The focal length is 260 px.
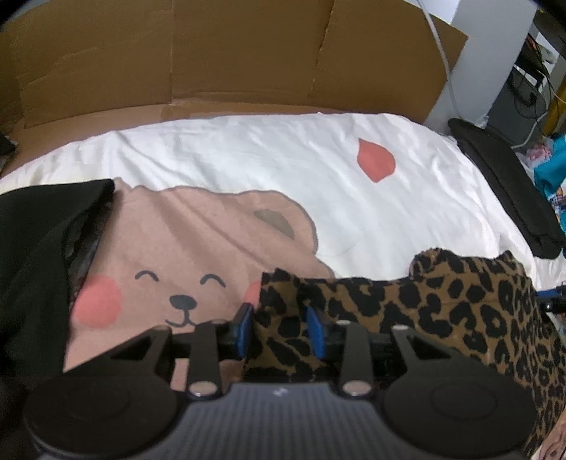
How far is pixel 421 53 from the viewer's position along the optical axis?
10.38 inches

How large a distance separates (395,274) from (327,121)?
0.201 m

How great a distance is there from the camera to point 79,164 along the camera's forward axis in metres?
0.174

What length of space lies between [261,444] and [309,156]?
0.241 m

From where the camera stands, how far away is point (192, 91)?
0.298 metres

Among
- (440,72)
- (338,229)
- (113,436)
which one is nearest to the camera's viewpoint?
(113,436)

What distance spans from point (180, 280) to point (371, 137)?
269 mm

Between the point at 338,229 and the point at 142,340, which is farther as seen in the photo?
the point at 338,229

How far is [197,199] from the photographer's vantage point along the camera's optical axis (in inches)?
7.13

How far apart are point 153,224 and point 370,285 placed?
0.148 meters

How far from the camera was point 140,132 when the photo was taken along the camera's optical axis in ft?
0.730

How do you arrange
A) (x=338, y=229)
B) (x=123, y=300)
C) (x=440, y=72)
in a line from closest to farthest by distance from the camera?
1. (x=123, y=300)
2. (x=338, y=229)
3. (x=440, y=72)

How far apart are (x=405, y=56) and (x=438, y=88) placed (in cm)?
9.4

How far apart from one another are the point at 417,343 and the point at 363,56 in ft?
1.189

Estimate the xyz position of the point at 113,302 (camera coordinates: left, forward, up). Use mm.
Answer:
(100, 130, -33)

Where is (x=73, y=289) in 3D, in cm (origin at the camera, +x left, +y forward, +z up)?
(12.5, 11.8, -2.5)

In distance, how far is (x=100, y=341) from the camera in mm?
117

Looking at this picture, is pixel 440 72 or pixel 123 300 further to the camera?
pixel 440 72

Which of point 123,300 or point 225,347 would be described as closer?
point 225,347

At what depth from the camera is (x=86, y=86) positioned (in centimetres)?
24.2

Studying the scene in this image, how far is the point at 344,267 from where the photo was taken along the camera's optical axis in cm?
17.9

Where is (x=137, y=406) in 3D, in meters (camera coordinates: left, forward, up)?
(0.034, 0.046, -0.037)

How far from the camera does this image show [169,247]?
15.8 centimetres
